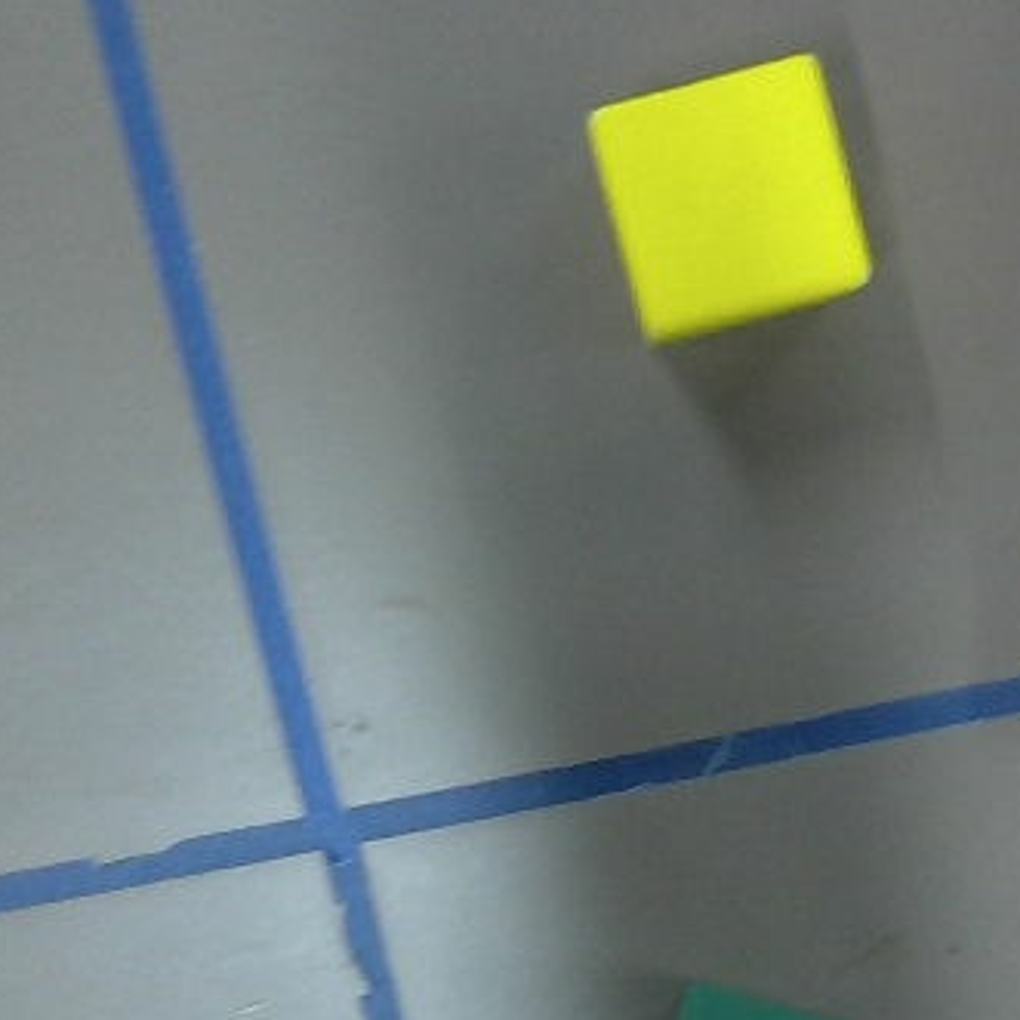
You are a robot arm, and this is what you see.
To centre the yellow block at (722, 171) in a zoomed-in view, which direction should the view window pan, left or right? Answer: right
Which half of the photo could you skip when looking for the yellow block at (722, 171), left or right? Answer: left
